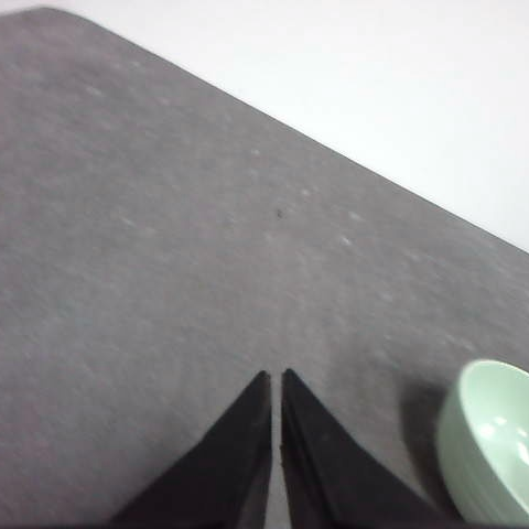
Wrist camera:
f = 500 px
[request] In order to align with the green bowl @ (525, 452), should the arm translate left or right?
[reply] Right.
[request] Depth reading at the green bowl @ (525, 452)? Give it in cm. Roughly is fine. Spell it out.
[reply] Thirty-four centimetres.
